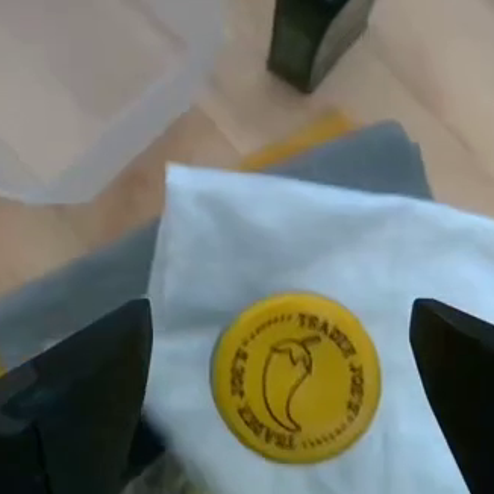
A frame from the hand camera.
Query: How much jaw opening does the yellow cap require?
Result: 4.4 cm
